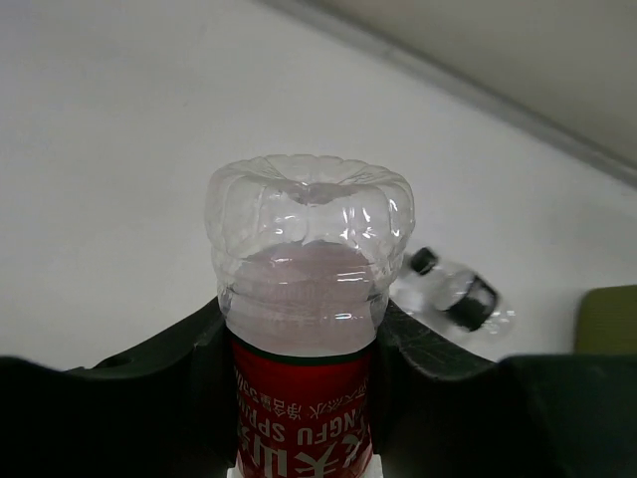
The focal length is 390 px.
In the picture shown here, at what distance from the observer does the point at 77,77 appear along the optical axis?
376 millimetres

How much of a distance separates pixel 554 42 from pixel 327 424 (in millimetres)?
571

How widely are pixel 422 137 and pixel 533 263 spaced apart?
0.786 ft

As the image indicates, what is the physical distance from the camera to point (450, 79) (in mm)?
552

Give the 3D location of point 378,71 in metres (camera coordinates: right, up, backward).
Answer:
(0.075, 0.226, -0.505)

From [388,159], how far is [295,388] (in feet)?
1.398

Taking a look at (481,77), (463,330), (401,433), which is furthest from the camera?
(481,77)

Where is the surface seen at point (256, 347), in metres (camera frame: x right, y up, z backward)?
(-0.017, -0.026, -0.099)

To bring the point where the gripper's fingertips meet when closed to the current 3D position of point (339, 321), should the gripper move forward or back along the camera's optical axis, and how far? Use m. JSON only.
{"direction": "back", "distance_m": 0.048}

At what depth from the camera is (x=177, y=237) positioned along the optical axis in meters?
0.387

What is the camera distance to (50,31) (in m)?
0.374

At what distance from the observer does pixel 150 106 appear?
1.301ft

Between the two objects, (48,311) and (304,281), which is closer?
(304,281)

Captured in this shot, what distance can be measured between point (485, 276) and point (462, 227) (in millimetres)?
72

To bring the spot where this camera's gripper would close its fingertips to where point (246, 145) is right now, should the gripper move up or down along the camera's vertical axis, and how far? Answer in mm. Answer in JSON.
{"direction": "up", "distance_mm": 124}

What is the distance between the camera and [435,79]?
54.0cm

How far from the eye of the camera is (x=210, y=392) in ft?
0.301

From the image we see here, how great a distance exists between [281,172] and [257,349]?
77 millimetres

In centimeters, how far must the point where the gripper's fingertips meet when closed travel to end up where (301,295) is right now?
4.5

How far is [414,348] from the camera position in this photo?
82 millimetres

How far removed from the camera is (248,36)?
0.447 m

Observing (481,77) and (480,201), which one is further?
(481,77)

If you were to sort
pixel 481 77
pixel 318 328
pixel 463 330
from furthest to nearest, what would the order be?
pixel 481 77
pixel 463 330
pixel 318 328

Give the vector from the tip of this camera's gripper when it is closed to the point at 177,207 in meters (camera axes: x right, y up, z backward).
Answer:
(-0.139, 0.053, -0.242)

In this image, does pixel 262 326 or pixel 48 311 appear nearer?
pixel 262 326

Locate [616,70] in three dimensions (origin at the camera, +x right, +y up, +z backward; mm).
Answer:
(388, 229, -507)

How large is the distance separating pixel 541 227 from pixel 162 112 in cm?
52.5
